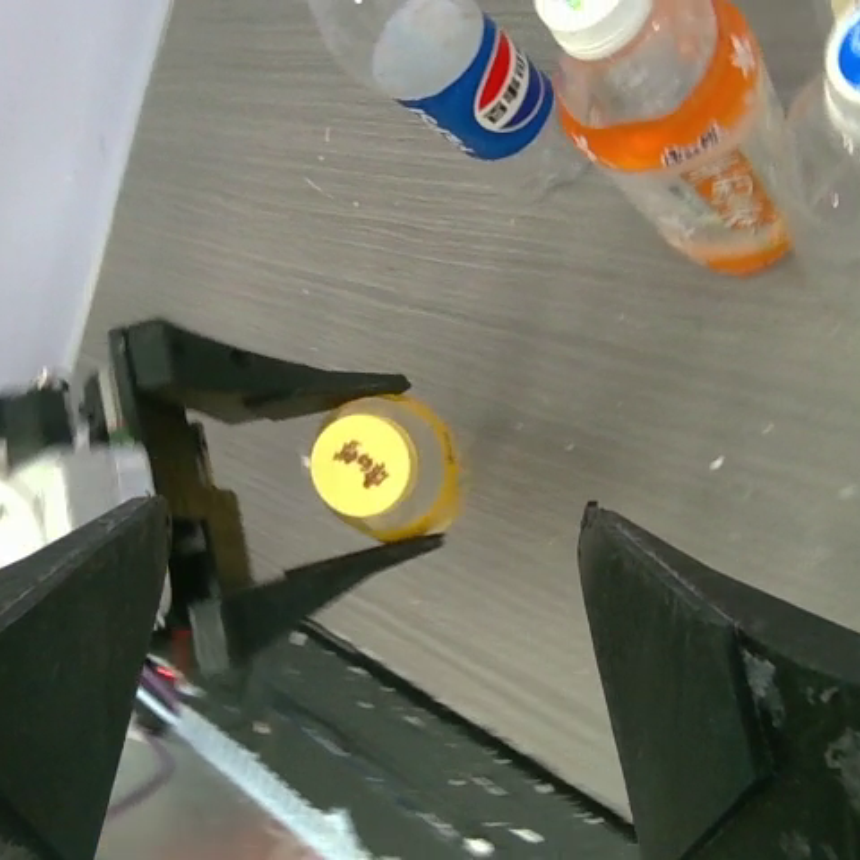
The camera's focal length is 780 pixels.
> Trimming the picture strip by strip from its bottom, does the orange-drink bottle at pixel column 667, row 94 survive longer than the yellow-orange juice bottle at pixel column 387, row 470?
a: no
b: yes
b
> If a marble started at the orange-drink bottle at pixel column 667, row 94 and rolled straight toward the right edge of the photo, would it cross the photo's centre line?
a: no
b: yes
a
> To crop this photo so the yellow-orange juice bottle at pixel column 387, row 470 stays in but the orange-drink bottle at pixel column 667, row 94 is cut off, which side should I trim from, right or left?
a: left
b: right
b
